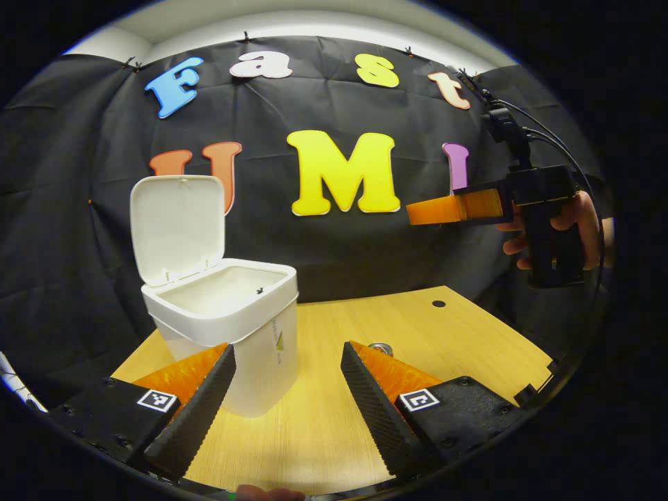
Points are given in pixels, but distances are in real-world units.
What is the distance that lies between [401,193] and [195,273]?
637 millimetres

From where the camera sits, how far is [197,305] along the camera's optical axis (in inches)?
12.74

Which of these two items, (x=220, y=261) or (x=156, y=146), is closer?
(x=220, y=261)

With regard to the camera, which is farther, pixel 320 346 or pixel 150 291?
pixel 320 346

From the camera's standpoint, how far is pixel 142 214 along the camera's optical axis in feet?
0.711

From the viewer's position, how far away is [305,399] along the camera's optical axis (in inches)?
13.20

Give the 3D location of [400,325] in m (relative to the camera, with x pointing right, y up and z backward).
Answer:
(0.198, -0.237, -0.589)

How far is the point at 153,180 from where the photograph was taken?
0.221m

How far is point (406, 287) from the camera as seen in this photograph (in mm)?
774

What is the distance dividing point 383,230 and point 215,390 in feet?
2.178

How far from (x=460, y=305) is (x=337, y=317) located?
0.433 meters

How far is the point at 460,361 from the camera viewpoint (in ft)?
1.340

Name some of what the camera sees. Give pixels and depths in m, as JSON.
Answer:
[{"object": "white desktop bin", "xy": [239, 334], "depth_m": 0.206}, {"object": "wooden table", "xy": [461, 341], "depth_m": 0.487}]

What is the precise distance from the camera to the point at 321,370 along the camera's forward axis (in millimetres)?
425

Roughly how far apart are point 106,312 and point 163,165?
2.070ft

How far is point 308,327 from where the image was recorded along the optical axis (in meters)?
0.587

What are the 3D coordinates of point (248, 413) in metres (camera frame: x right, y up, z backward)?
(-0.124, -0.307, -0.252)

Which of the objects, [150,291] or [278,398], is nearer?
[150,291]
